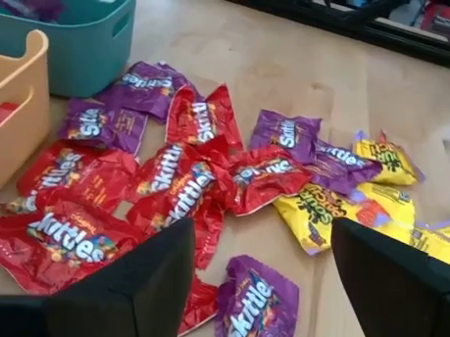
**If you ran np.flipud on the photo, which side would the red candy packet at (x=52, y=244) appear on, left or right?**
Left.

**Relative to the yellow packet at (x=401, y=172), is steering to the left a move away from or toward it?**
Away from.

**Someone says the yellow packet at (x=401, y=172) is farther from the camera than the red candy packet at (x=52, y=244). Are they right?**
Yes.

**If the robot finishes with the red candy packet at (x=52, y=244) and moves on to the yellow packet at (x=401, y=172), is its sideways motion in the image to the left or right?**
Right.

**In a depth map from this camera where larger values mean farther, would the yellow packet at (x=401, y=172) have a larger value than the red candy packet at (x=52, y=244)?**
Yes.

